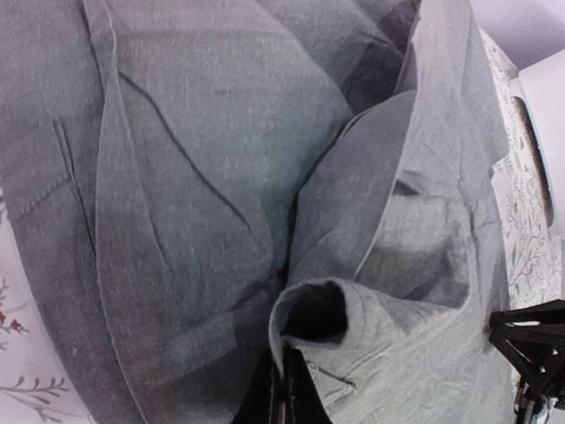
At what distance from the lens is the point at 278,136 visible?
0.471 ft

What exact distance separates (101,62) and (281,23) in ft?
0.322

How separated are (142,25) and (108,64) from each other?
2.5 centimetres

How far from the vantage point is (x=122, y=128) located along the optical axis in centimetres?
10.9

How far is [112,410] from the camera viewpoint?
0.087m

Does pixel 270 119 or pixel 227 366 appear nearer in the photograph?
pixel 227 366

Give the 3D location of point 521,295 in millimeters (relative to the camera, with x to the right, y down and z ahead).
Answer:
(300, 108, 280)

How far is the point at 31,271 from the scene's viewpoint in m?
0.083

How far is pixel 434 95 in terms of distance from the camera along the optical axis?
195 millimetres

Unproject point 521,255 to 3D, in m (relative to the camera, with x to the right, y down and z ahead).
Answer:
(0.298, 0.058, 0.286)

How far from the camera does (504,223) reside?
26.1 centimetres

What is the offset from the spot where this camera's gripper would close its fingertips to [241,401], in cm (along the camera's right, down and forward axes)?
(-1.6, 2.9, 1.4)

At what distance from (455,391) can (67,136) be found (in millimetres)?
305

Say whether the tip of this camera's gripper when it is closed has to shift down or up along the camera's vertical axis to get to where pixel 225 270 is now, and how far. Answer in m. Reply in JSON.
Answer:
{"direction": "up", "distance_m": 0.026}

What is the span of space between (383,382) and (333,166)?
12.7 centimetres

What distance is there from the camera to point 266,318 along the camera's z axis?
4.76 inches

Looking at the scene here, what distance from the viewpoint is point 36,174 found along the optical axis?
0.089 metres

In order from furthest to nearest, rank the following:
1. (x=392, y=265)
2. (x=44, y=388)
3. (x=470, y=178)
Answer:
(x=470, y=178) → (x=392, y=265) → (x=44, y=388)

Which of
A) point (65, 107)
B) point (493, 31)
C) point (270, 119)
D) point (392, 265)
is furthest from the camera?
point (493, 31)

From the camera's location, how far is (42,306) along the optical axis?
0.271 ft

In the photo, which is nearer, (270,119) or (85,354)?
(85,354)

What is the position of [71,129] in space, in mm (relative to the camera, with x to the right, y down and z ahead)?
(-83, -31, 97)

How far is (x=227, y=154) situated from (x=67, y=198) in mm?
70

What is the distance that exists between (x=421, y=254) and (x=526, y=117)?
0.436 m

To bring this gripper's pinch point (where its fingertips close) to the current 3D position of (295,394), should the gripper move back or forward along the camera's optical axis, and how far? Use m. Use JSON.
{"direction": "back", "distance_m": 0.028}

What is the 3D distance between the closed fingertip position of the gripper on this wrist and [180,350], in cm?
4.0

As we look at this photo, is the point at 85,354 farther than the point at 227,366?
No
